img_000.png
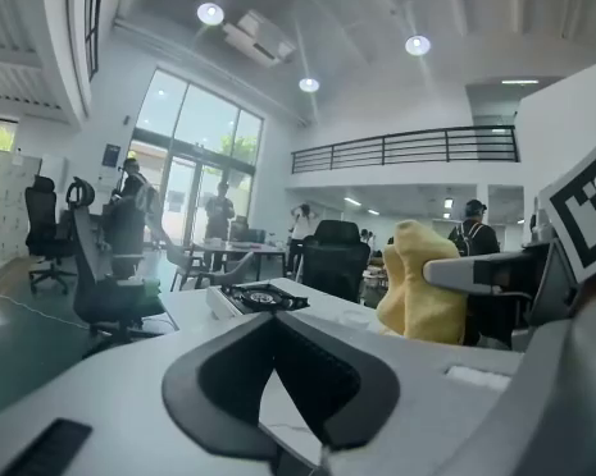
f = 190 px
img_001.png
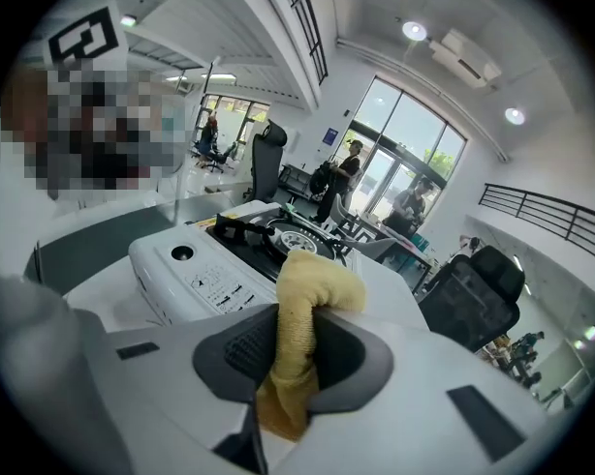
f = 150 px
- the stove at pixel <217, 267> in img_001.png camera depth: 0.14m
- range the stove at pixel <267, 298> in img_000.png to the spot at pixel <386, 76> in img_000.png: 6.28m
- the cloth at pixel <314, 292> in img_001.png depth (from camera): 0.09m
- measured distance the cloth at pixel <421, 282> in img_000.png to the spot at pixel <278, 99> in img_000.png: 6.24m
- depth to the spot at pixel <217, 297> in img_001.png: 0.11m
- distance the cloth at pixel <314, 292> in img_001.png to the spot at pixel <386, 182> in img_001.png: 4.68m
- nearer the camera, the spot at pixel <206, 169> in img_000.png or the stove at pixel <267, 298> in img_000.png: the stove at pixel <267, 298> in img_000.png
